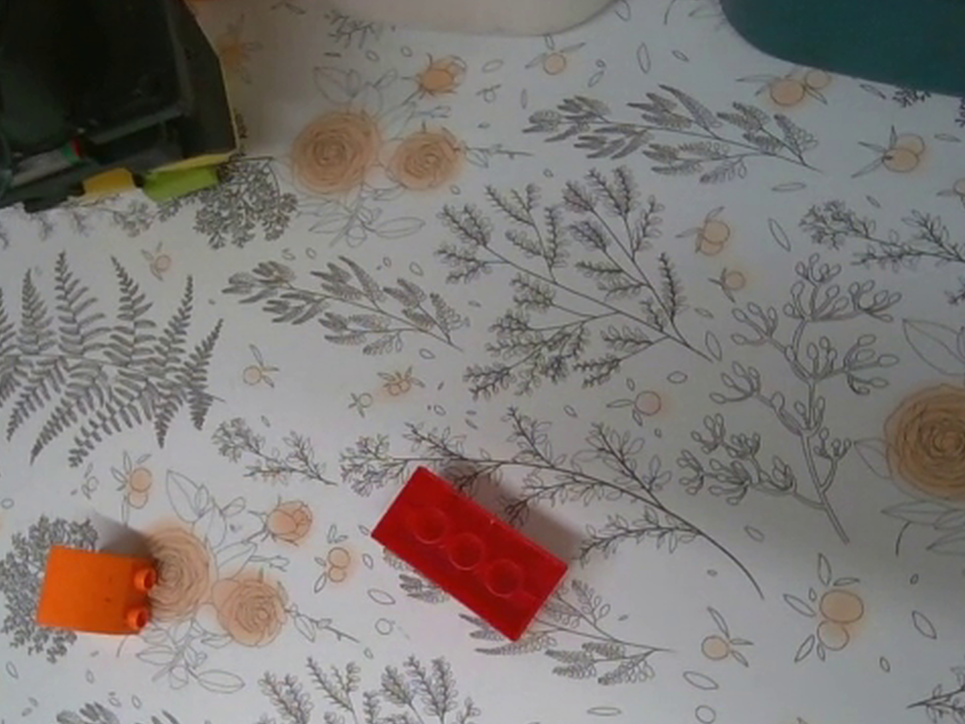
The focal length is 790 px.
(1) Not the length, the width: how wide is the orange lego located at (92, 593), in meters? Answer in JSON.
Solution: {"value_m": 0.043}
(2) Need to know how long the red lego located at (469, 550) is before moving on. Report lengths in meters. Answer in JSON.
Solution: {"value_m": 0.064}
